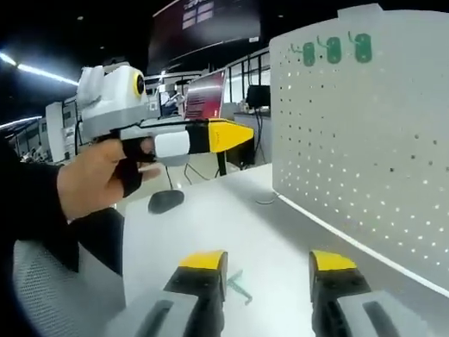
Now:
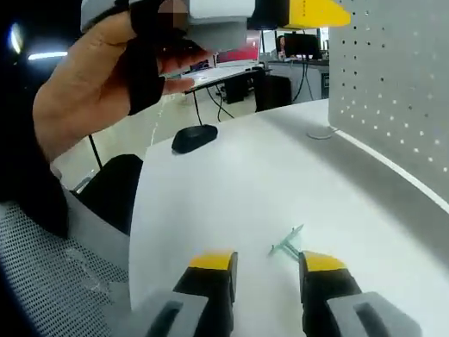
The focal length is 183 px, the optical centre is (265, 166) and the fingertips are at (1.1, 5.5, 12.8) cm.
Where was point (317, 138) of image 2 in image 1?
[262, 203]
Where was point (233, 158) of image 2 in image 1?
[197, 218]
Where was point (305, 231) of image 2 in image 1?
[245, 274]
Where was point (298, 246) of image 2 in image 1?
[241, 284]
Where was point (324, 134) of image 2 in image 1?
[268, 200]
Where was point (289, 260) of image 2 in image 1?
[235, 293]
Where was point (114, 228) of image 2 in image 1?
[109, 269]
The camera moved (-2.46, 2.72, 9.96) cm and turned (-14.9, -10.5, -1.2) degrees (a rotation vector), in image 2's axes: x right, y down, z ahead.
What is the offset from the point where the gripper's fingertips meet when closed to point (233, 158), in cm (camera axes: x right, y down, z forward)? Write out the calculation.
Match in image 1: (197, 218)
Lens distortion: too large to triangulate
Depth by eye ≈ 29.9 cm
Right of the camera ≈ -5.1 cm
Down from the camera ≈ -1.4 cm
Offset = (right, down, depth) - fingertips = (-5.1, -1.4, 29.9) - (1.1, 5.5, 12.8) = (-6.2, -6.9, 17.1) cm
If I closed now, would that point be between the fingertips? no
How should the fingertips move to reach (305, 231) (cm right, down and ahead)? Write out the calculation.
Match in image 1: (245, 274)
Lens distortion: too large to triangulate
Depth by eye ≈ 17.4 cm
Right of the camera ≈ 4.1 cm
Down from the camera ≈ 6.6 cm
Offset = (right, down, depth) - fingertips = (4.1, 6.6, 17.4) - (1.1, 5.5, 12.8) = (3.0, 1.1, 4.6) cm
If I closed now, would that point be between the fingertips? no
